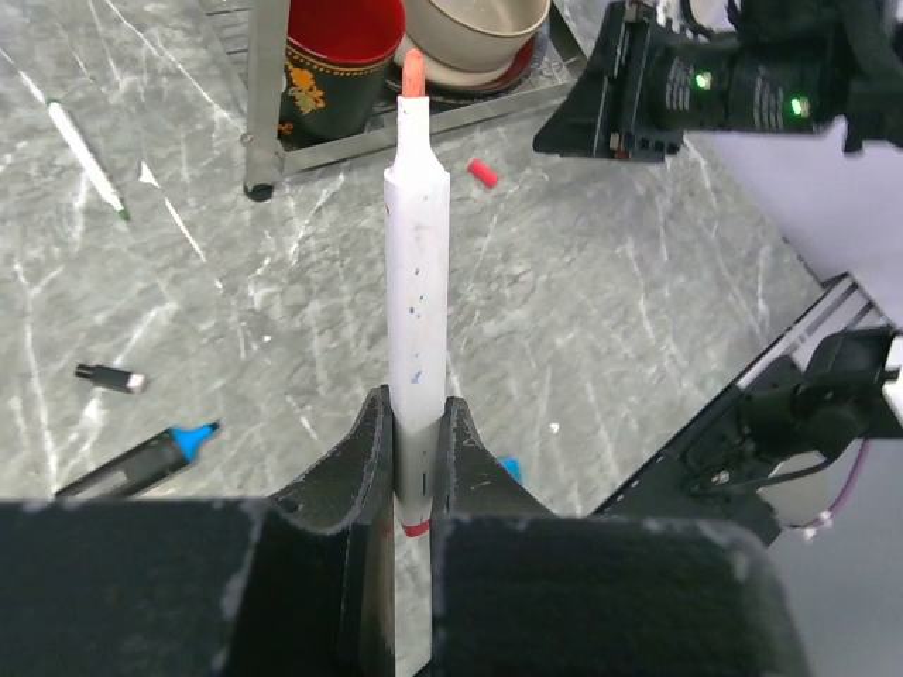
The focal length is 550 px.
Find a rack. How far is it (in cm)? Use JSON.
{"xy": [260, 99], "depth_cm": 36.4}
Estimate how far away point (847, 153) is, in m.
0.30
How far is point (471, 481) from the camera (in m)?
0.09
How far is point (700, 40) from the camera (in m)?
0.36
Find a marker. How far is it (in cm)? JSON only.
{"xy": [141, 460], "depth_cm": 34.6}
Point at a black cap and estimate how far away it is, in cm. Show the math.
Pixel: (110, 377)
Edges: (77, 369), (144, 386)
Size in pixels = √((144 − 77)² + (386 − 369)²) = 69 px
Real size ≈ 4.2 cm
Depth = focal length × real size / size in pixels = 550 × 4.2 / 69 = 33.5 cm
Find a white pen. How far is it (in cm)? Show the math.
Pixel: (418, 254)
Edges: (387, 293), (447, 293)
Size in pixels = 447 − 387 = 60 px
Real size ≈ 1.2 cm
Depth = focal length × real size / size in pixels = 550 × 1.2 / 60 = 11.0 cm
